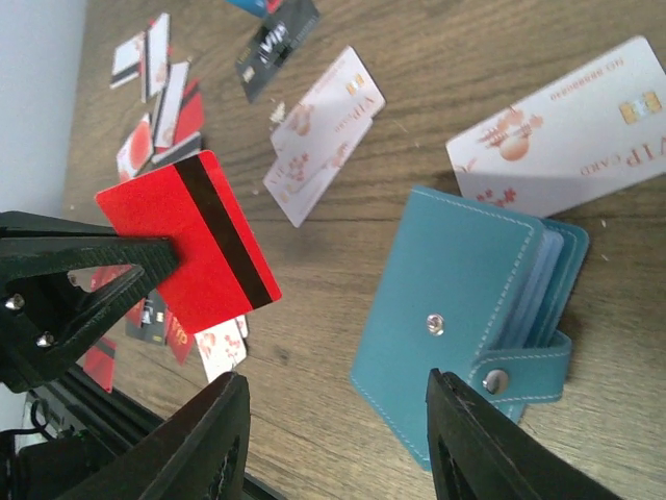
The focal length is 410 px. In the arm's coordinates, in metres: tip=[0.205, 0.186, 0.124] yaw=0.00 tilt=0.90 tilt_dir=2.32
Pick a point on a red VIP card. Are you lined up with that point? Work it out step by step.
Red VIP card: pixel (183, 202)
Where the gripper would land if lowered straight down: (467, 369)
Offset right in the image ≈ -0.098 m
Offset up in the image ≈ 0.069 m
Image right, in the arm's axes = (cos(yaw), sin(yaw)) = (cos(0.00), sin(0.00)) = (1.000, 0.000)
Image up, in the arm's axes = (-sin(yaw), cos(yaw)) = (0.000, 1.000)
Move = offset right × image right + offset up × image up = -0.098 × (1.000, 0.000) + 0.069 × (0.000, 1.000) = (-0.098, 0.069) m
Goal = tip + move = (0.205, 0.186) + (-0.098, 0.069) = (0.107, 0.255) m
Distance to move = √((-0.098)² + 0.069²) = 0.120 m
Lined up (within 0.02 m)? 0.120 ≥ 0.02, so no
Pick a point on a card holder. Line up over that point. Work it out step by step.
Card holder: pixel (463, 257)
Where the gripper would land if lowered straight down: (467, 369)
Offset right in the image ≈ -0.002 m
Offset up in the image ≈ 0.043 m
Image right, in the arm's axes = (cos(yaw), sin(yaw)) = (cos(0.00), sin(0.00)) = (1.000, 0.000)
Image up, in the arm's axes = (-sin(yaw), cos(yaw)) = (0.000, 1.000)
Move = offset right × image right + offset up × image up = -0.002 × (1.000, 0.000) + 0.043 × (0.000, 1.000) = (-0.002, 0.043) m
Goal = tip + move = (0.205, 0.186) + (-0.002, 0.043) = (0.203, 0.229) m
Distance to move = √((-0.002)² + 0.043²) = 0.043 m
Lined up before moving (within 0.02 m)? 0.043 ≥ 0.02, so no
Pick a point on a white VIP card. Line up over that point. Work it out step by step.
White VIP card: pixel (584, 140)
Where the gripper would land if lowered straight down: (467, 369)
Offset right in the image ≈ 0.040 m
Offset up in the image ≈ 0.090 m
Image right, in the arm's axes = (cos(yaw), sin(yaw)) = (cos(0.00), sin(0.00)) = (1.000, 0.000)
Image up, in the arm's axes = (-sin(yaw), cos(yaw)) = (0.000, 1.000)
Move = offset right × image right + offset up × image up = 0.040 × (1.000, 0.000) + 0.090 × (0.000, 1.000) = (0.040, 0.090) m
Goal = tip + move = (0.205, 0.186) + (0.040, 0.090) = (0.245, 0.276) m
Distance to move = √(0.040² + 0.090²) = 0.098 m
Lined up before moving (within 0.02 m)? 0.098 ≥ 0.02, so no
